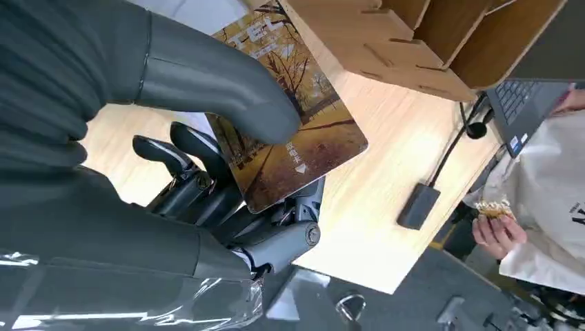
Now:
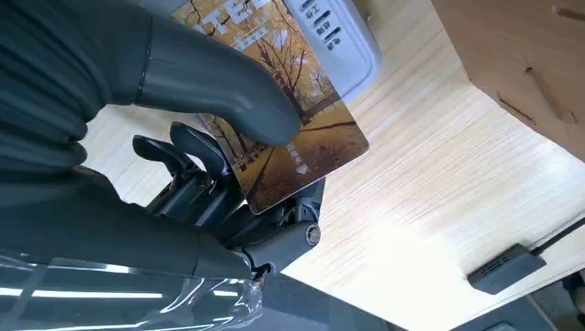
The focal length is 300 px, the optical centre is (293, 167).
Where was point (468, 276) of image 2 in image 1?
[397, 220]
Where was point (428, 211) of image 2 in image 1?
[351, 168]
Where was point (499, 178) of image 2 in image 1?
[385, 133]
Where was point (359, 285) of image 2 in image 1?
[324, 251]
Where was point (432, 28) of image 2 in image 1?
[312, 41]
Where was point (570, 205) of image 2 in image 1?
[435, 145]
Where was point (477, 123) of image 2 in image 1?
[358, 95]
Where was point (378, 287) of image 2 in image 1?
[338, 250]
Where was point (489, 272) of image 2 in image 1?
[408, 210]
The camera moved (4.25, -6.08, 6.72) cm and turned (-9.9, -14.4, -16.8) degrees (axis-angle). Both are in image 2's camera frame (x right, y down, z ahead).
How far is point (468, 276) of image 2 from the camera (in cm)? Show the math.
In image 1: (397, 220)
Lens distortion: small
Without the rotation = (397, 220) rotated by (9.9, 14.4, 16.8) degrees = (471, 213)
Disparity in y = 213 − 276 = -63 px
Pixels from centre = 213 − 167 = 46 px
Depth = (focal length × move down − pixels from centre × move ahead) ÷ disparity = (300 × (-6.08) − 46 × 6.72) ÷ (-63) = (-1824 − 309.12) ÷ (-63) = -2133.12 ÷ (-63) = 33.9 cm
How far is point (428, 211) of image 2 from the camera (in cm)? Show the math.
In image 1: (351, 168)
Lens distortion: small
Without the rotation = (351, 168) rotated by (9.9, 14.4, 16.8) degrees = (440, 144)
Disparity in y = 144 − 211 = -67 px
Pixels from centre = 144 − 167 = -23 px
Depth = (focal length × move down − pixels from centre × move ahead) ÷ disparity = (300 × (-6.08) − (-23) × 6.72) ÷ (-67) = (-1824 − (-154.56)) ÷ (-67) = -1669.44 ÷ (-67) = 24.9 cm
